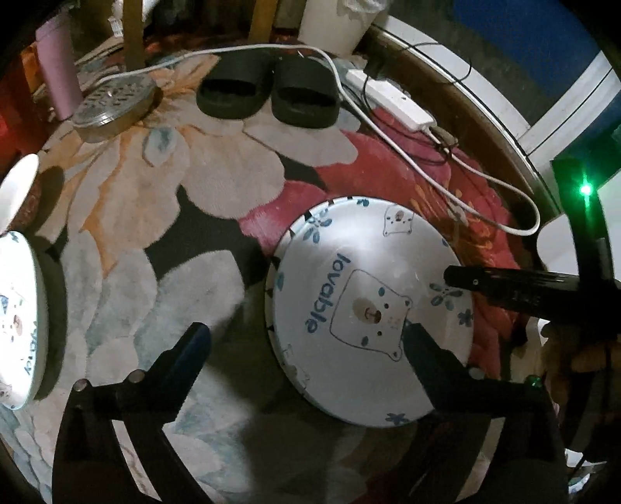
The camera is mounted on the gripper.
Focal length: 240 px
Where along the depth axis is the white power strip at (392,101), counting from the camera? approximately 34.4cm
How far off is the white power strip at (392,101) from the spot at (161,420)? approximately 48.8cm
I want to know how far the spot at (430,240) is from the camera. approximately 20.6cm
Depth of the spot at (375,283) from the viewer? approximately 20.2cm
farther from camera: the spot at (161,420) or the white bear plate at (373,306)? the white bear plate at (373,306)
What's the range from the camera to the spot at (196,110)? approximately 25.0cm
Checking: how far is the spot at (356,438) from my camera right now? approximately 15.9cm
